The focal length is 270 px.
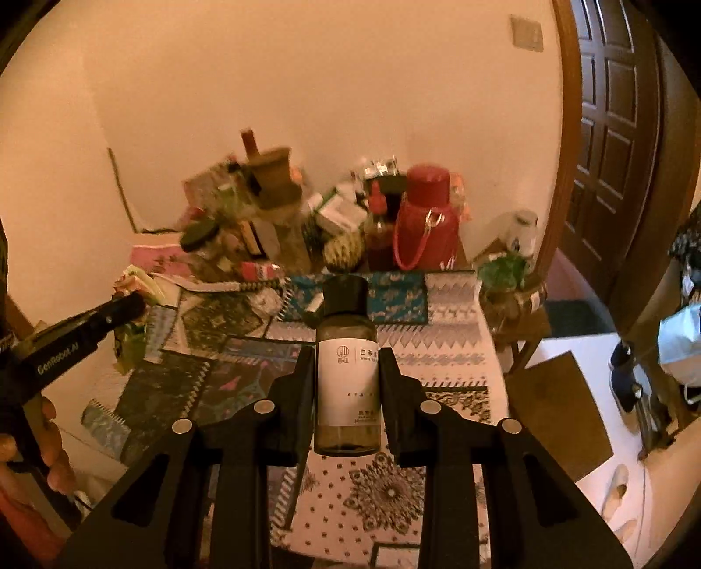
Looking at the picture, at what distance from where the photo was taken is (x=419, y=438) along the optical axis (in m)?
0.07

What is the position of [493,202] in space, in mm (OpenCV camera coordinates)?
(413, -237, 627)

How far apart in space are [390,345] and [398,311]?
0.205ft

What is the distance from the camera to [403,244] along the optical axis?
410mm

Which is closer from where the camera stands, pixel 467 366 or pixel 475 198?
pixel 467 366

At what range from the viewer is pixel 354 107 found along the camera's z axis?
0.53 meters

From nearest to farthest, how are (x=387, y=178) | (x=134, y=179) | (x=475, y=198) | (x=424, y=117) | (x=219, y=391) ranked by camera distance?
(x=219, y=391), (x=387, y=178), (x=424, y=117), (x=475, y=198), (x=134, y=179)

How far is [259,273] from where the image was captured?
18.48 inches

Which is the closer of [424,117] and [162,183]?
[424,117]

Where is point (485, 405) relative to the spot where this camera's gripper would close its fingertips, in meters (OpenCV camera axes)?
(0.174, 0.108, 0.147)

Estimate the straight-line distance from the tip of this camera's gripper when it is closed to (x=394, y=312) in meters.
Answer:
0.29

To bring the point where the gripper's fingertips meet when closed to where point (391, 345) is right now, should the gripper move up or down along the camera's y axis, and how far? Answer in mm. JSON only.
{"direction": "down", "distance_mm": 43}

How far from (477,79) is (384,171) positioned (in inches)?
13.51

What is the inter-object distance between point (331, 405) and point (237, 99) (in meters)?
0.74

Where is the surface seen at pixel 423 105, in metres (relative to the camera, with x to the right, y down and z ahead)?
(0.184, -0.425, 0.496)

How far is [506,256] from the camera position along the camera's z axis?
59.2 centimetres

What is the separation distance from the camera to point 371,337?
111mm

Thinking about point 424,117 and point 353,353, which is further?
point 424,117

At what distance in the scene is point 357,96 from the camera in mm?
506

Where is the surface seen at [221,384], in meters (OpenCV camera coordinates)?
(-0.191, 0.149, 0.369)

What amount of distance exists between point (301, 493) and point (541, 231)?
0.86m

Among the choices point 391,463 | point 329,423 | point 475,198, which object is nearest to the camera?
point 329,423

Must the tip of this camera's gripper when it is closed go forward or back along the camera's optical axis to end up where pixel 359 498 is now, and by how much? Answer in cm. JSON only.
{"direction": "forward", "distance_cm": 10.0}

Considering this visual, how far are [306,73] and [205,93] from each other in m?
0.29

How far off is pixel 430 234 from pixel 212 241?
381mm

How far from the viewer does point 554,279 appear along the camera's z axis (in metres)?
1.22

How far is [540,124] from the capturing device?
1.436 ft
